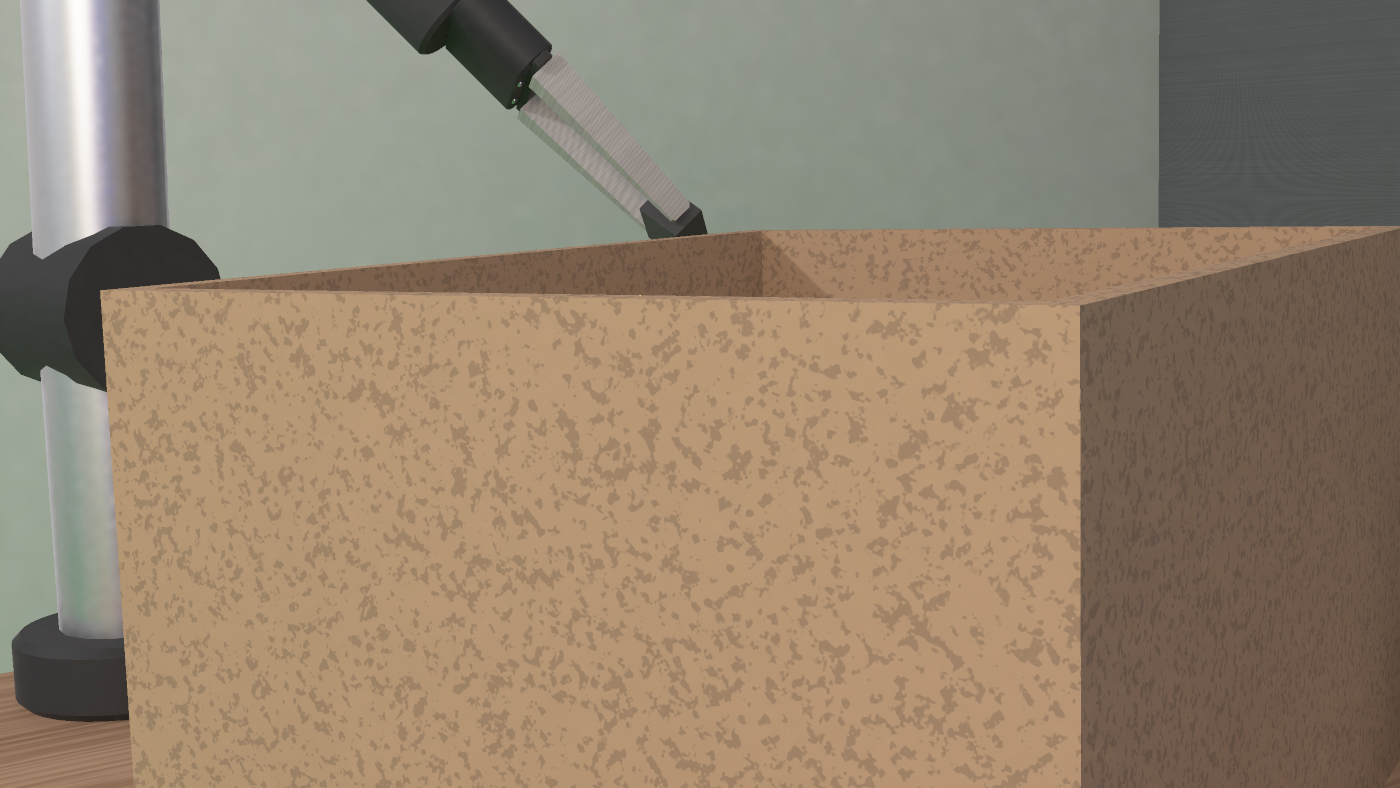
The 3D distance between pixel (x=197, y=591) and pixel (x=1393, y=610) comes to 18.4 inches.
Of pixel (x=1393, y=610) and pixel (x=854, y=225), the lower depth value goes to pixel (x=1393, y=610).
Between pixel (x=197, y=591) and pixel (x=911, y=347), the object deeper in the scene is pixel (x=197, y=591).
The estimated distance from pixel (x=210, y=94) to pixel (x=503, y=732) is 115.3 inches.
Pixel (x=911, y=347) lies at a distance from pixel (x=854, y=225) of about 142.7 inches.
From the camera's viewpoint, the closer of pixel (x=503, y=732) and pixel (x=682, y=208) is pixel (x=503, y=732).
